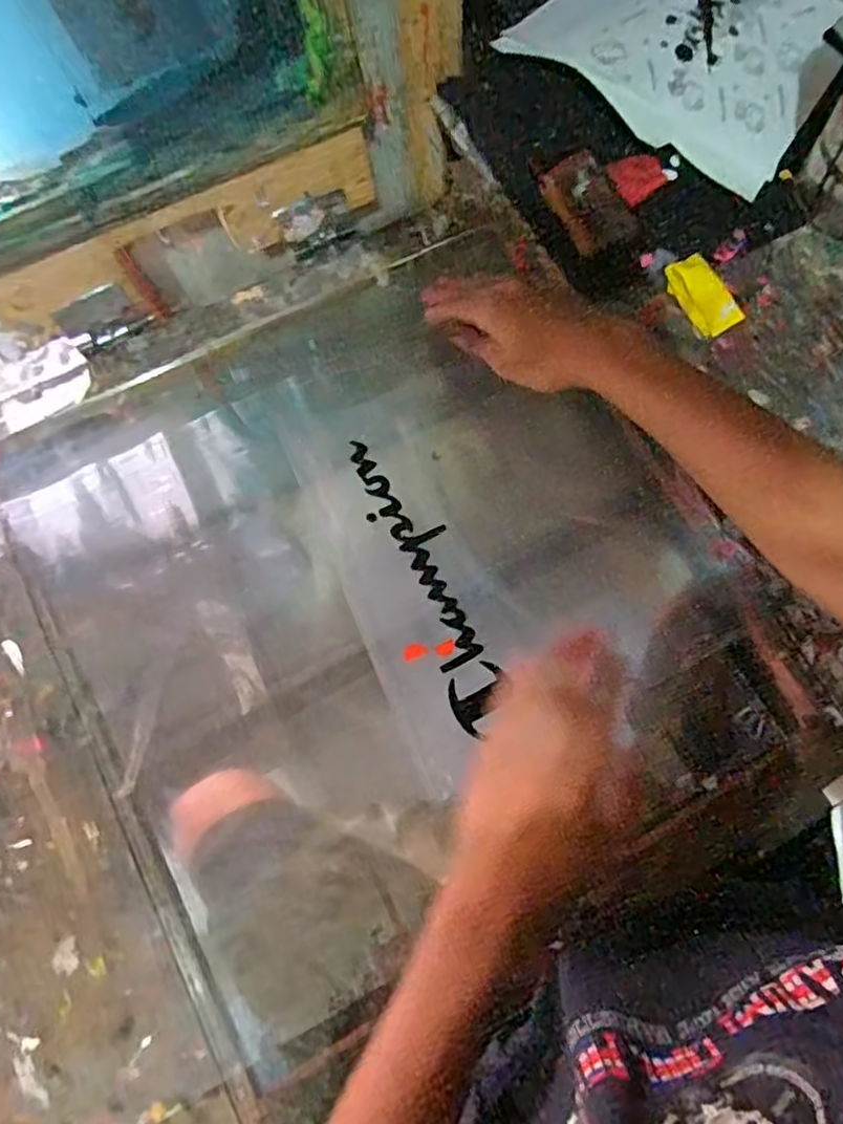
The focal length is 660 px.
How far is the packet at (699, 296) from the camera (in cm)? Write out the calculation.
Opposite edges: (675, 261), (726, 332)
True span ≈ 7.8 cm
Span in the image = √((726 - 675)² + (332 - 261)²) = 87 px
Distance = focal length × true span / span in the image = 660 × 7.8 / 87 = 59.2 cm
